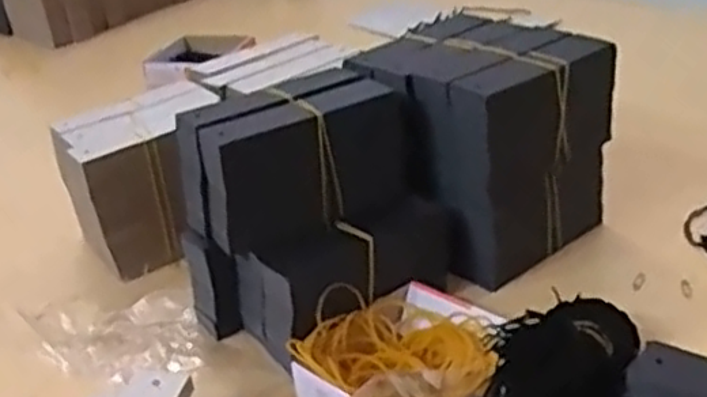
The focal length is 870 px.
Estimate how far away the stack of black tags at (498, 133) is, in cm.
63.3
